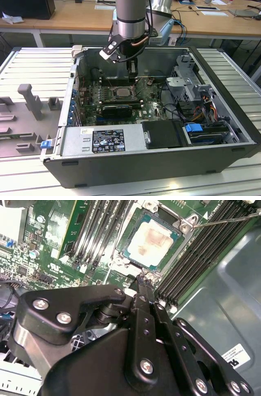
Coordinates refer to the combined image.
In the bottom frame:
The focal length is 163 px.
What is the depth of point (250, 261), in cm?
17.1
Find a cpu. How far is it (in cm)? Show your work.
Position in the image: (153, 238)
Edge pixels: (139, 262), (161, 226)
Apparent size = sqrt((161 - 139)^2 + (262 - 226)^2) = 42 px
Actual size ≈ 4.7 cm
Depth = focal length * actual size / apparent size = 163 * 4.7 / 42 = 18.2 cm
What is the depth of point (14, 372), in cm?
21.7
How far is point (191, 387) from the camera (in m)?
0.063
